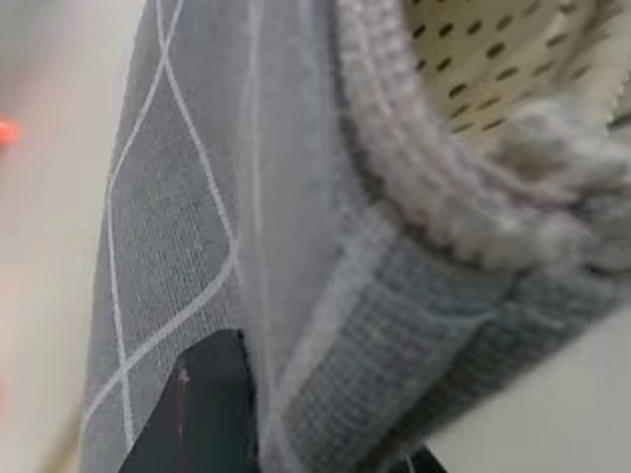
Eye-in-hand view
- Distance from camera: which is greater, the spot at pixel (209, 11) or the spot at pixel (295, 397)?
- The spot at pixel (209, 11).
